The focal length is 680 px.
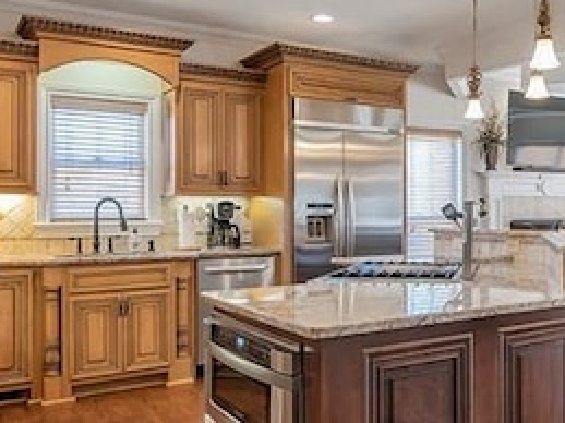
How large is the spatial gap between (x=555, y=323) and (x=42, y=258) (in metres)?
3.41

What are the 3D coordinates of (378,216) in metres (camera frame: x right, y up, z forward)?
(0.80, -0.04, 5.49)

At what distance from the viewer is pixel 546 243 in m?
2.60

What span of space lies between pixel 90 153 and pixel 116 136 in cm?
23

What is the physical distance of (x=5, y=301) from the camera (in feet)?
15.0

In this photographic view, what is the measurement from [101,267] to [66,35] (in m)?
1.55

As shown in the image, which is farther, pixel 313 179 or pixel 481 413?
pixel 313 179

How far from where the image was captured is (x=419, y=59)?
6.42 m

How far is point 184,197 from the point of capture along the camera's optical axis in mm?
5565

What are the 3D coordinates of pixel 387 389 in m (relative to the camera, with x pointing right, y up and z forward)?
(0.31, -0.52, 1.96)

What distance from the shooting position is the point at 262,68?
18.3 feet

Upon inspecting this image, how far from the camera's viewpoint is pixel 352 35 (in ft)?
19.2

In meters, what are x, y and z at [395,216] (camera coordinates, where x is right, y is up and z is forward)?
(0.96, -0.05, 5.56)

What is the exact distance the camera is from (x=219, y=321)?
246 centimetres

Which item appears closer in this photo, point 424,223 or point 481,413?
point 481,413

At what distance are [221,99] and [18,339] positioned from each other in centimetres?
220

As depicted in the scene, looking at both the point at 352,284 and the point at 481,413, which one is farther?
the point at 352,284

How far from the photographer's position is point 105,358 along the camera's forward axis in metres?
4.74

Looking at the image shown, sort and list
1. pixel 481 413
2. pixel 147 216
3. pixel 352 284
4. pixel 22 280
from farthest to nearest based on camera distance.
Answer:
pixel 147 216
pixel 22 280
pixel 352 284
pixel 481 413

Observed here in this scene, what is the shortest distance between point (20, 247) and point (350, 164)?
7.82ft

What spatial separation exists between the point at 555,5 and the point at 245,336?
11.6ft

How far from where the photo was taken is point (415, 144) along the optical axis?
637 cm

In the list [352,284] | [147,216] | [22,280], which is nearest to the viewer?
[352,284]
